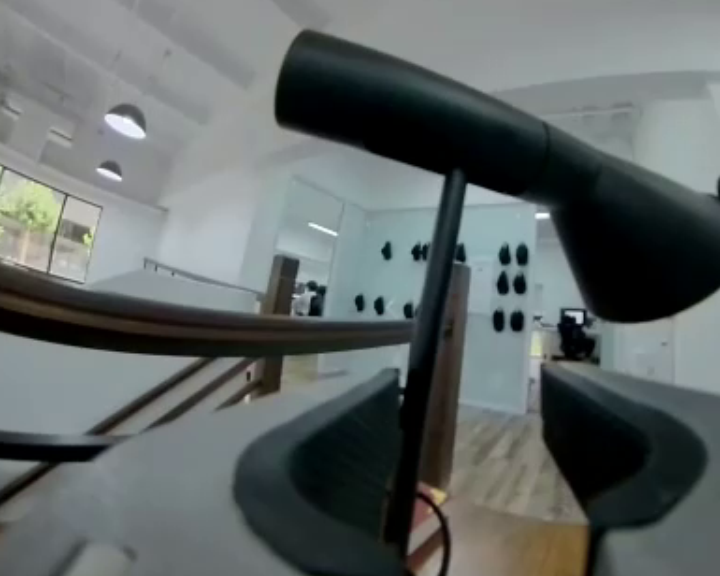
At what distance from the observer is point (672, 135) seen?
0.97m

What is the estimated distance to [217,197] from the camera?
3.92m

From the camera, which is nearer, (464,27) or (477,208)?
(464,27)

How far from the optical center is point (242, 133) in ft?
11.19

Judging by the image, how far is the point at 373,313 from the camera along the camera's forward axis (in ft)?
13.41

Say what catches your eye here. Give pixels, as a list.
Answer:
- stem (434,316)

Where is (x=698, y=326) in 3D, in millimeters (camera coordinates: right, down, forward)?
(1834, 355, 879)

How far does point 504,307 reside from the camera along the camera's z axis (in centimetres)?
294.9

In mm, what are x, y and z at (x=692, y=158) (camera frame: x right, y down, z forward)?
(1825, -673, 743)

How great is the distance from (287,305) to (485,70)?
6.992ft

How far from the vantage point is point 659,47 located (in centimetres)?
52.0

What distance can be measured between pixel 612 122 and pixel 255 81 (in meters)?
5.09

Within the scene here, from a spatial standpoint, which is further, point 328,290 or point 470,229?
point 328,290

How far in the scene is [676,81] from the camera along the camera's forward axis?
53.0 centimetres

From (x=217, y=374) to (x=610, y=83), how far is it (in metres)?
2.91

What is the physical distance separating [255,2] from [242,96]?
172.6cm

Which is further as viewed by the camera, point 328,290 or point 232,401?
point 328,290

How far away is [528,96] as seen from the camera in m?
1.09
